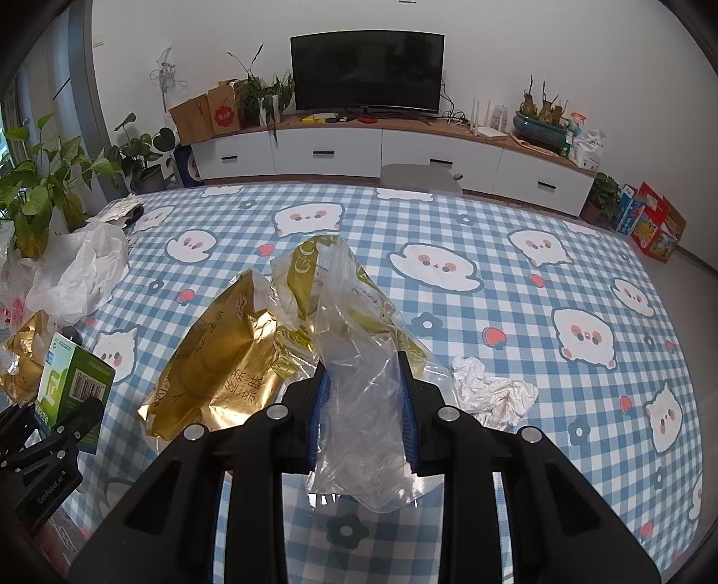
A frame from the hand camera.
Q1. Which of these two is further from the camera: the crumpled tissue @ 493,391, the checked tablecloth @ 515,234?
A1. the checked tablecloth

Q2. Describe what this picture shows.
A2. A black gripper is at a clear plastic bag on a table with a blue-and-white checked cover, surrounded by gold packaging, a crumpled white tissue and a green box, with plants, a long white cabinet and a TV in the background.

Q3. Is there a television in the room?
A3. Yes, there is a television on the cabinet against the wall.

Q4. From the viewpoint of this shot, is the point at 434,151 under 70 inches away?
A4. yes

